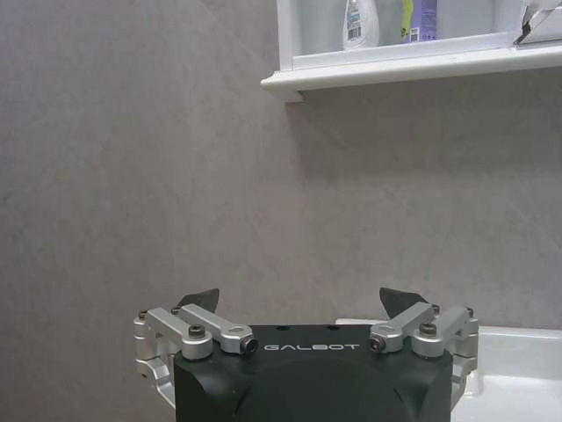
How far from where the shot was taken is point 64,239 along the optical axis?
2.324 ft

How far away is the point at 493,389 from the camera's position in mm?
493

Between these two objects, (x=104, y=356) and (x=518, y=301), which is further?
(x=104, y=356)

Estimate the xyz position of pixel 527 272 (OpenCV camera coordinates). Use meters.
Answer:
(0.370, 0.087, 0.516)

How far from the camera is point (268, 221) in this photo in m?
0.600

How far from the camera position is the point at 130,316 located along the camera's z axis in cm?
70.9

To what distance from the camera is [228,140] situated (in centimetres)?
59.3

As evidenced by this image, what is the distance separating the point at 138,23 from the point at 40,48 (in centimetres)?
21.5

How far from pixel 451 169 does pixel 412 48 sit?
196 millimetres

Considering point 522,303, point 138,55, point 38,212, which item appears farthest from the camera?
point 38,212

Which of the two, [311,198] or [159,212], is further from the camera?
[159,212]

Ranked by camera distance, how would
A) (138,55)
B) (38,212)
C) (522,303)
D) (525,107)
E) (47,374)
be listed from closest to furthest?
(525,107) < (522,303) < (138,55) < (38,212) < (47,374)

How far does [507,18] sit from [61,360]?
1016 millimetres

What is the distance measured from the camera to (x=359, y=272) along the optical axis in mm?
577

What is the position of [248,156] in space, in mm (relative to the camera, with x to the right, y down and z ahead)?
(-57, -100, 589)

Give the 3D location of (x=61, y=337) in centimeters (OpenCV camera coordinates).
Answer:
(-48.7, 27.1, 75.4)

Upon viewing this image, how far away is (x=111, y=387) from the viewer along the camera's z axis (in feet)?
2.447

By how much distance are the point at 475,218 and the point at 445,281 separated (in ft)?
0.359

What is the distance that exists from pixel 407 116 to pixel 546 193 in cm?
22.7

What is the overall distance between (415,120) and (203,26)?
378mm

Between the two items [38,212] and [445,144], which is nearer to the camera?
[445,144]

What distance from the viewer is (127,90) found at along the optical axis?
0.621 m

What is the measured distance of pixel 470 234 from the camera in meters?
0.526
